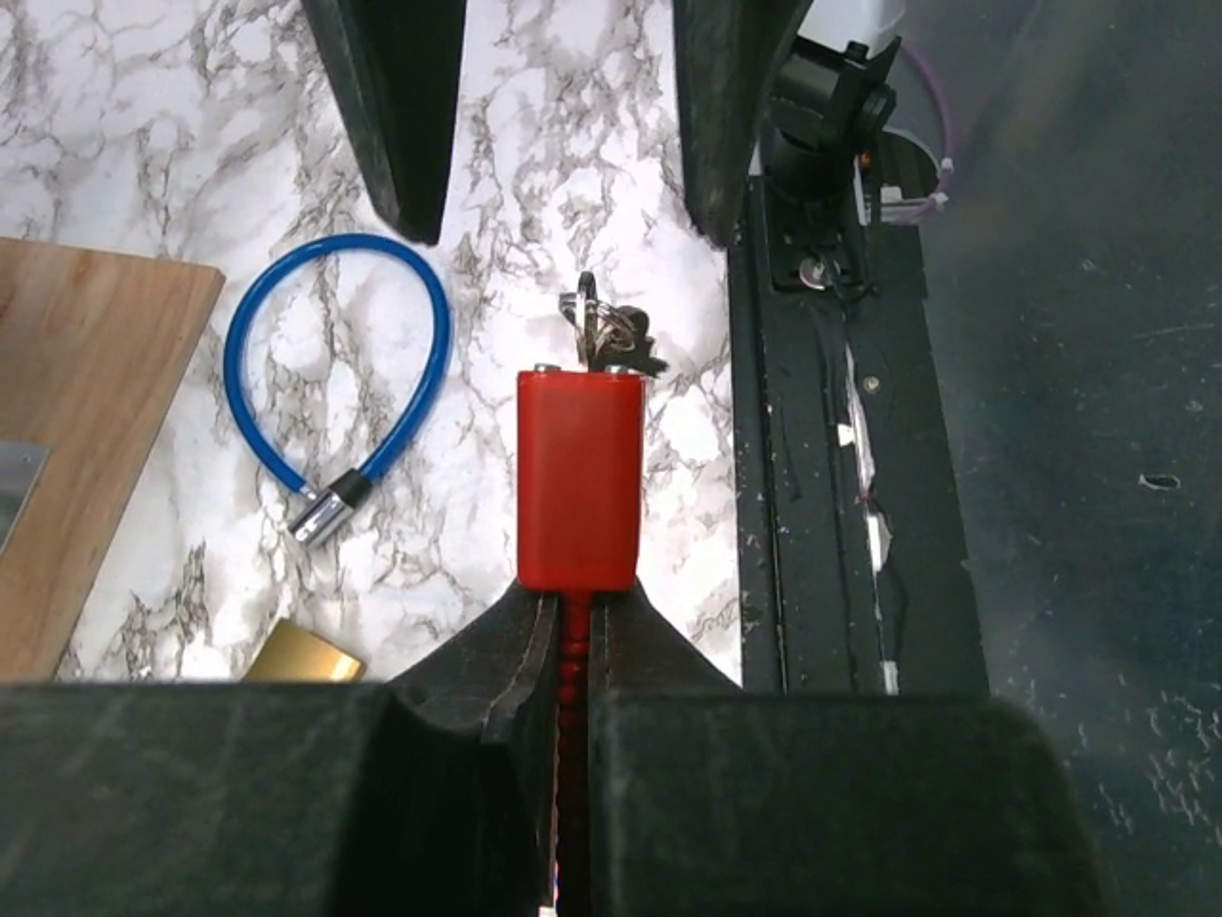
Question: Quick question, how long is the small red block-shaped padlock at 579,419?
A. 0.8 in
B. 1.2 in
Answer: B. 1.2 in

